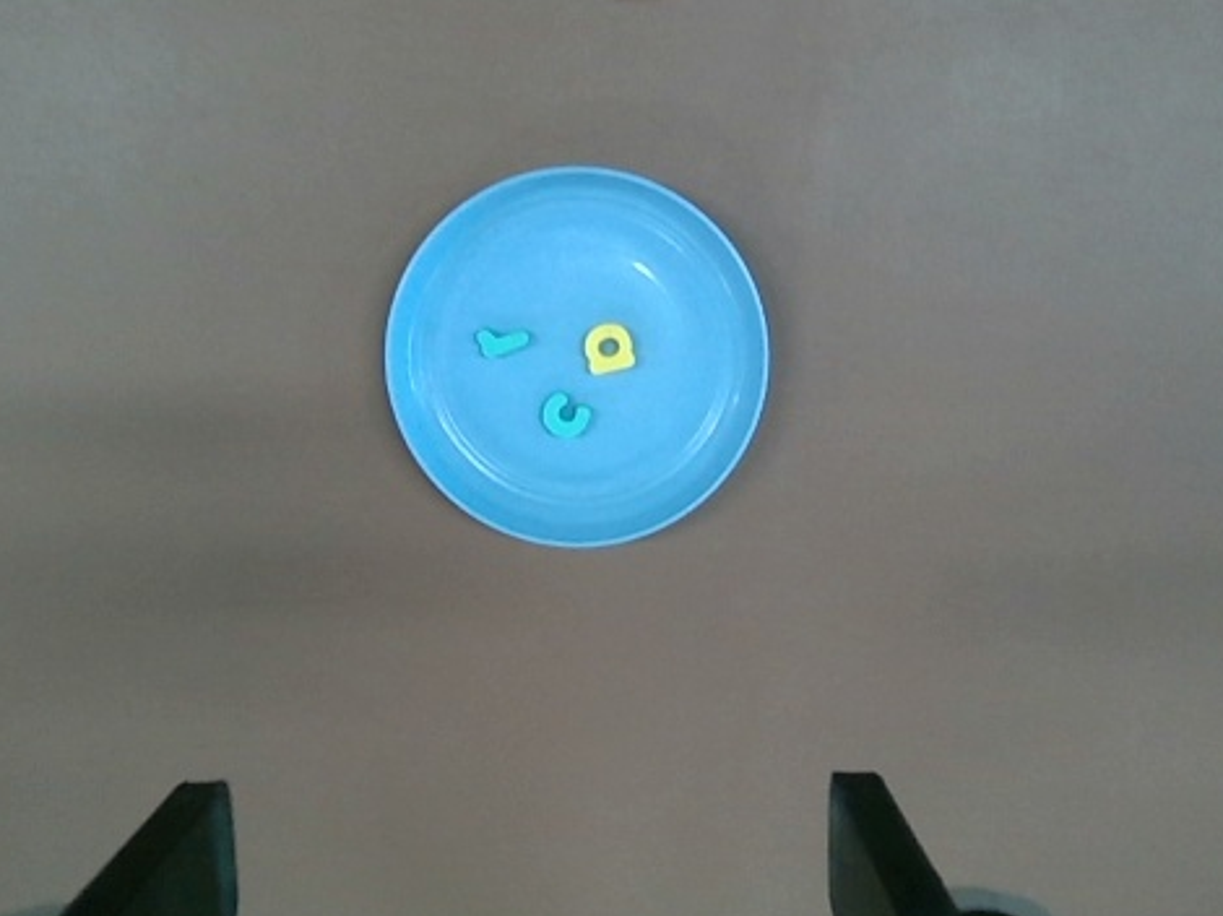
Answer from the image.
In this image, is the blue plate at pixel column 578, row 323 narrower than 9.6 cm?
No
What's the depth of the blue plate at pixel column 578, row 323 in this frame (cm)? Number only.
53.5
